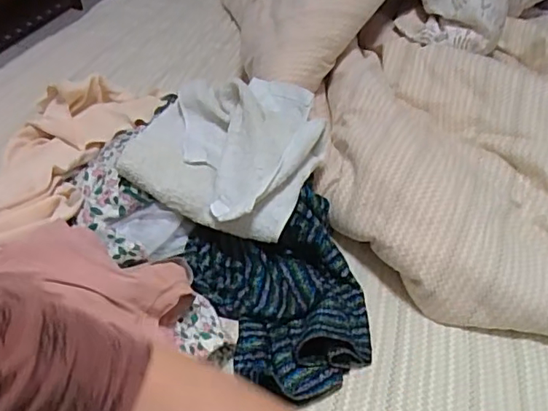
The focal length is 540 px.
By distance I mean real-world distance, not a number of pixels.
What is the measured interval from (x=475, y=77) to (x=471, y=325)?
0.40 metres

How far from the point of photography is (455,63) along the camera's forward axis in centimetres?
89.3

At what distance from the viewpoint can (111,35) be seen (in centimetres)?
103.5

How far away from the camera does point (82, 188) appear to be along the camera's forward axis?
652mm

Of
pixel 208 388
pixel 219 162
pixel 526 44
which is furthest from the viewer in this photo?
pixel 526 44

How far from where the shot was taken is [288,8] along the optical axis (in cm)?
87.1

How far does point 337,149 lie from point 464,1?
1.224 ft

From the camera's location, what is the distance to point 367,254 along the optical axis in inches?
28.94

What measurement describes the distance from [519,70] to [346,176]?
1.122 feet

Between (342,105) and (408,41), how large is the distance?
22.8cm

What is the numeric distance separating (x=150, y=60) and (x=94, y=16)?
0.18m

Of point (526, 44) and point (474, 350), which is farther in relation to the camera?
point (526, 44)

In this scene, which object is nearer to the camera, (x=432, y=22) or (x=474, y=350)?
(x=474, y=350)

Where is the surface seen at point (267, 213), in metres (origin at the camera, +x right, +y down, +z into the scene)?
(-0.008, 0.009, 0.639)

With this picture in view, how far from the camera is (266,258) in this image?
26.08 inches

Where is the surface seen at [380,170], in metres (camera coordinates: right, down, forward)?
(0.139, -0.045, 0.707)

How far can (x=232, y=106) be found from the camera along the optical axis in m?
0.74

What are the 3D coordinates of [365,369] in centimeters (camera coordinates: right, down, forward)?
(10.3, 18.4, 61.4)

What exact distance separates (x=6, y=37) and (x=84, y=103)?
1.28 meters

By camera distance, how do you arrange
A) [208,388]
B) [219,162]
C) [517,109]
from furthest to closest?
[517,109]
[219,162]
[208,388]

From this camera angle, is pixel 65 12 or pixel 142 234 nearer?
pixel 142 234

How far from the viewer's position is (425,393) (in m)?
0.62

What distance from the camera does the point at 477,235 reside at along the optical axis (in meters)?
0.67
